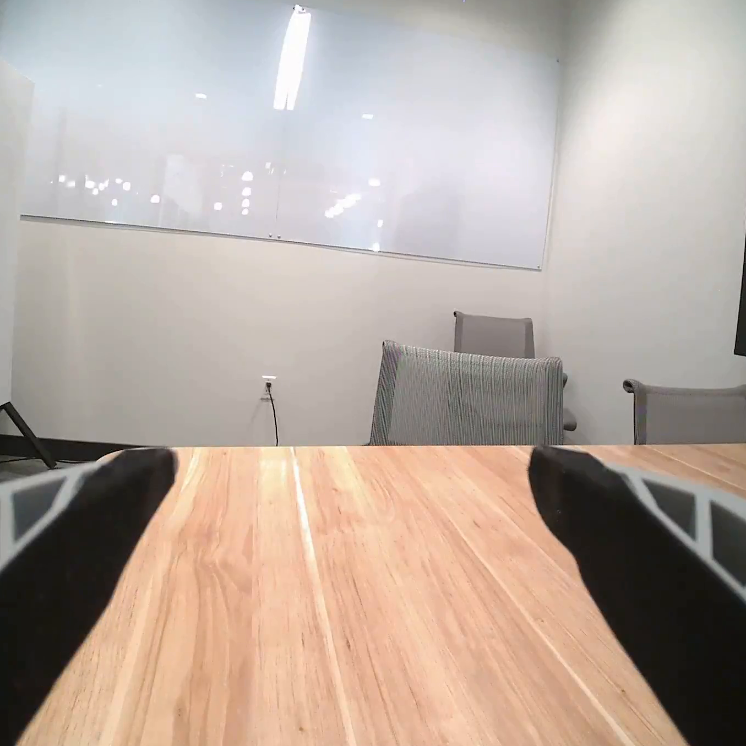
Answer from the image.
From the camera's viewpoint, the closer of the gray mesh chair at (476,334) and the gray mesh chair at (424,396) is the gray mesh chair at (424,396).
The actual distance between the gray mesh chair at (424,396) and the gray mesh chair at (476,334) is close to 158.8 centimetres.
